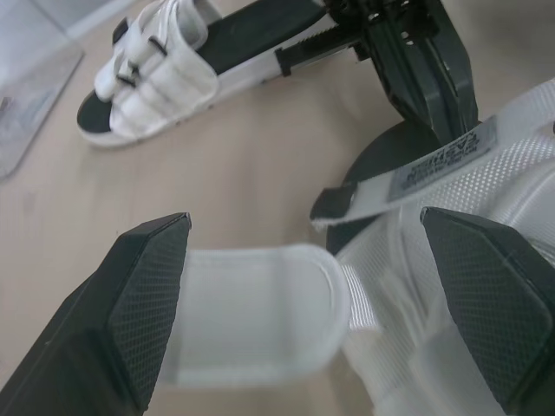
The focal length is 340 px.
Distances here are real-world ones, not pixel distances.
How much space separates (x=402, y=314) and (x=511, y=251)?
5.8 cm

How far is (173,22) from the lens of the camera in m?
0.257

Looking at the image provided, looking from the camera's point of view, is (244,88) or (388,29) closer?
(388,29)

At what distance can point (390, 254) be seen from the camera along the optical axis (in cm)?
13.1

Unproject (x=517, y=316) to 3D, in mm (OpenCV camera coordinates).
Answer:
(43, 20, 61)

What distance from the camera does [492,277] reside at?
68mm

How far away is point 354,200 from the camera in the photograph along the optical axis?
0.472ft

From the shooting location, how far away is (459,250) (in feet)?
0.269

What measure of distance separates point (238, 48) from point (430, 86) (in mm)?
177

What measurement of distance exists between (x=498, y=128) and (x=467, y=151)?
1.1 cm

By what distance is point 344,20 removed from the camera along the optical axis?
17.7 cm

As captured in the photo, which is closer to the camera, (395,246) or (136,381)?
(136,381)

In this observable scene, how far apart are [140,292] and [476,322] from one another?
0.072m

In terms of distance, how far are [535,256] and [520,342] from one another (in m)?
0.017

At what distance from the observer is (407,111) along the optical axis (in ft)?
0.510

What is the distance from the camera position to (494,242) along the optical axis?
69 mm

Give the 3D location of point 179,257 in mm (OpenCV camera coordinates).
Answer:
(-27, 14, 90)

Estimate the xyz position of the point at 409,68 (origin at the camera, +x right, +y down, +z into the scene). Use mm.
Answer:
(57, -61, 149)

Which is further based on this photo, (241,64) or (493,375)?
(241,64)

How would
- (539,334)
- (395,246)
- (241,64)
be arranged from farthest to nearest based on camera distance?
1. (241,64)
2. (395,246)
3. (539,334)

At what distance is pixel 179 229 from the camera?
3.56 inches

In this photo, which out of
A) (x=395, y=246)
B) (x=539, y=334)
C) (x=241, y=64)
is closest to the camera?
(x=539, y=334)

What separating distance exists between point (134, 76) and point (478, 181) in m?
0.266
